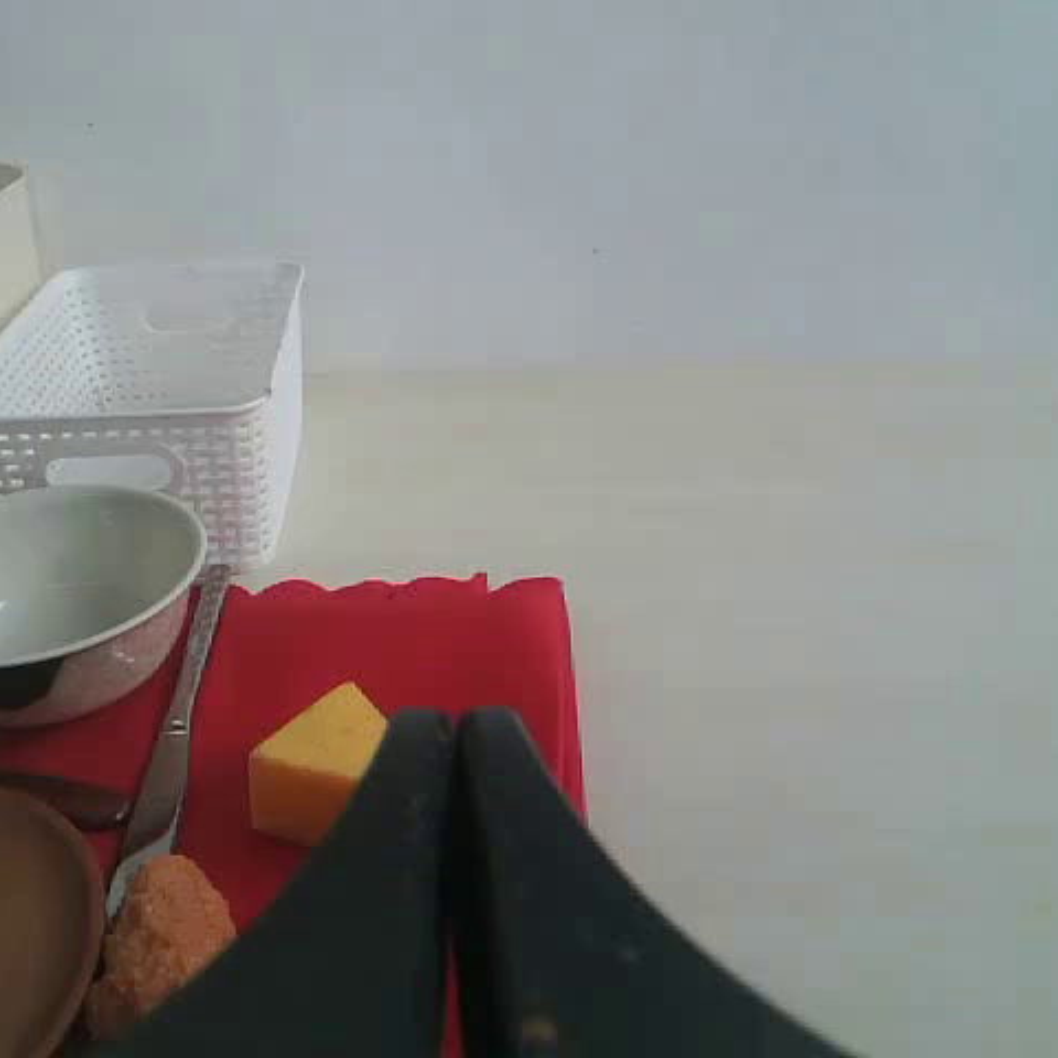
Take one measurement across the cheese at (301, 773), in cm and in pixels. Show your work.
Real size ≈ 5.5 cm
Edges: (263, 831), (359, 688)
Size in pixels = √((359 − 263)² + (831 − 688)²) = 172 px
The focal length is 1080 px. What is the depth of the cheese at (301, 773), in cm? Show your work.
Depth = focal length × real size ÷ size in pixels = 1080 × 5.5 ÷ 172 = 34.5 cm
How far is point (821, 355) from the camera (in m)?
0.709
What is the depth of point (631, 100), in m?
0.628
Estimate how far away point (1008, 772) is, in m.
0.384
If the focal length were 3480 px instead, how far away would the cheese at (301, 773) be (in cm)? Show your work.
Depth = focal length × real size ÷ size in pixels = 3480 × 5.5 ÷ 172 = 111.3 cm
